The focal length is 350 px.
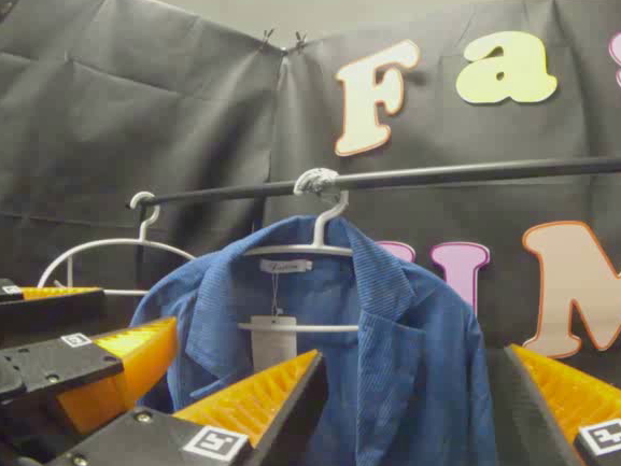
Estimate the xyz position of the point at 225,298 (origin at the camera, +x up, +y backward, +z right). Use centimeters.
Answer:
(-6.5, -29.5, -7.8)

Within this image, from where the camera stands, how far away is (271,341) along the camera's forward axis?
12.51 inches

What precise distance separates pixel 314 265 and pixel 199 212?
540 mm

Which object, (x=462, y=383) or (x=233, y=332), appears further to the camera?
(x=462, y=383)

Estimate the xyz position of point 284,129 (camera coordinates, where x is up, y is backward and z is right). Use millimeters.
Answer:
(347, -1000, -90)

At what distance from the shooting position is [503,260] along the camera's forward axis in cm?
55.8

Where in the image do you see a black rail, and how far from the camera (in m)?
[527, 168], 0.255 m

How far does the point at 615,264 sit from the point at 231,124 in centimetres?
99.8

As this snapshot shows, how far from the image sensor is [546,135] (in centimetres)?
54.0

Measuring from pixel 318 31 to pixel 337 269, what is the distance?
1.25m

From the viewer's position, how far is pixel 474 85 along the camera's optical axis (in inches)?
26.16

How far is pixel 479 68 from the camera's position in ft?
2.17

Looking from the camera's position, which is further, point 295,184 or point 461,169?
point 295,184

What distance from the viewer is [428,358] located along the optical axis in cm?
36.1

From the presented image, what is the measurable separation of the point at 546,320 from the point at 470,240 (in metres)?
0.23

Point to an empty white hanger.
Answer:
[108,251]

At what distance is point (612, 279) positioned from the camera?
421mm

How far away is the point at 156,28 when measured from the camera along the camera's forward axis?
2.621 feet

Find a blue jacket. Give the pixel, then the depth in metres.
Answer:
(386, 384), 0.314 metres

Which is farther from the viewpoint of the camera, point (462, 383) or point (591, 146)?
point (591, 146)
